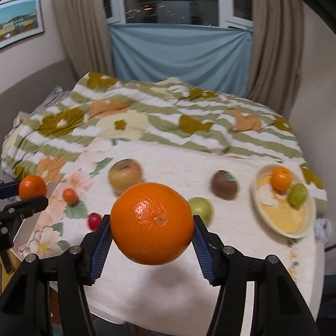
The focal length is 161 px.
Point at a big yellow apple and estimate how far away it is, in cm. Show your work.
Pixel: (125, 175)
Edges: (109, 184), (140, 165)
Size in pixels = √((140 - 109)² + (184 - 165)²) = 36 px
True size ≈ 7.0 cm
Depth = focal length × true size / size in pixels = 161 × 7.0 / 36 = 31.3 cm
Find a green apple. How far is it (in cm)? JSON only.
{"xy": [200, 207], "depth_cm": 25.4}
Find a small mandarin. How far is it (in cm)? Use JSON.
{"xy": [281, 179], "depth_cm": 27.2}
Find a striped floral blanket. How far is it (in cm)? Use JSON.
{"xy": [150, 123], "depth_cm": 77.9}
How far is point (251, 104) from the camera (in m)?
0.953
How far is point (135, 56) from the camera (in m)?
1.216
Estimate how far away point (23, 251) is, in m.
0.237
